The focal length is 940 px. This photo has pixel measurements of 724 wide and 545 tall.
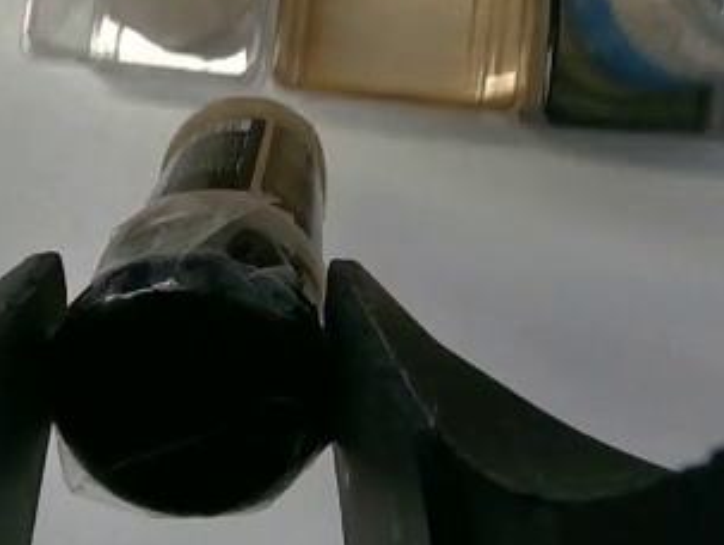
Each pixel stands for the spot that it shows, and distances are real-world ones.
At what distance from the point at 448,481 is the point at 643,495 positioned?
0.029 metres

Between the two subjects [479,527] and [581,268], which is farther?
[581,268]

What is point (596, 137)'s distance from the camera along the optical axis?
0.363 meters

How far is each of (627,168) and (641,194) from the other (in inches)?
0.44

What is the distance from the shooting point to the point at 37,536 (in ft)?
1.225

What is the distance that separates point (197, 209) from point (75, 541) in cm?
27.3

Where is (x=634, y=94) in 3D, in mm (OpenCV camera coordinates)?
(84, -56, 302)

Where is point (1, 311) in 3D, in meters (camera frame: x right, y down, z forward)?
(-0.044, 0.005, 0.112)

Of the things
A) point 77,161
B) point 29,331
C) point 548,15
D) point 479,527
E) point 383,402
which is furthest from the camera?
point 77,161

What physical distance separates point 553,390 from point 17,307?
0.936 feet

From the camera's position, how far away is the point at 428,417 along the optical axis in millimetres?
88

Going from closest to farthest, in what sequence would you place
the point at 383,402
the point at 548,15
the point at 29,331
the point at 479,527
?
the point at 479,527
the point at 383,402
the point at 29,331
the point at 548,15

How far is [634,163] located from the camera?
0.365 m

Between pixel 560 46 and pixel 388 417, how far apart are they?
23.0 cm

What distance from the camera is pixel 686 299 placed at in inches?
14.61

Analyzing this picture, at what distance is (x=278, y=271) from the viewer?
13.1 cm

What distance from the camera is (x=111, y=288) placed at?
0.121 metres

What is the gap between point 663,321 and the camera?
0.372m

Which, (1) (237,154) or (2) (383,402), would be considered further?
(1) (237,154)

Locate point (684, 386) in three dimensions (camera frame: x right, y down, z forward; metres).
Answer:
(0.118, 0.041, 0.375)

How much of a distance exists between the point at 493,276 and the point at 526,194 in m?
0.033

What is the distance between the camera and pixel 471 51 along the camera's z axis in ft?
1.170

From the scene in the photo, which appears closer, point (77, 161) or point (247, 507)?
point (247, 507)
